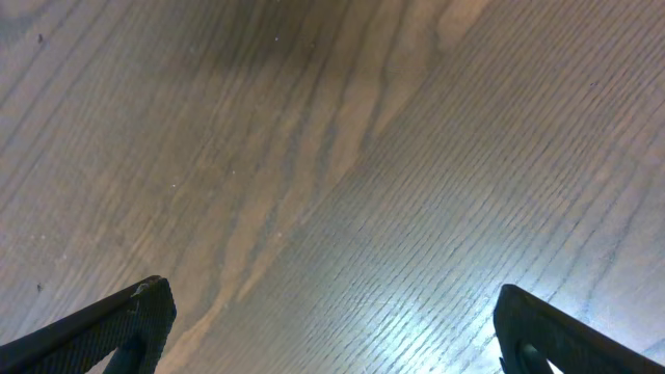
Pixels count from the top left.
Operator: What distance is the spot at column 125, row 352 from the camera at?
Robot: It's about 8.0 cm away.
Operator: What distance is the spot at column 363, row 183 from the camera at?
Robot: It's about 22.4 cm away.
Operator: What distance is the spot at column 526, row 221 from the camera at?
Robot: It's about 21.1 cm away.
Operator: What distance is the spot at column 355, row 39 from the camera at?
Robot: It's about 21.4 cm away.
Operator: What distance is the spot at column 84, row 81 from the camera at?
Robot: It's about 24.7 cm away.
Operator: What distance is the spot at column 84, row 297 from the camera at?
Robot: It's about 27.0 cm away.
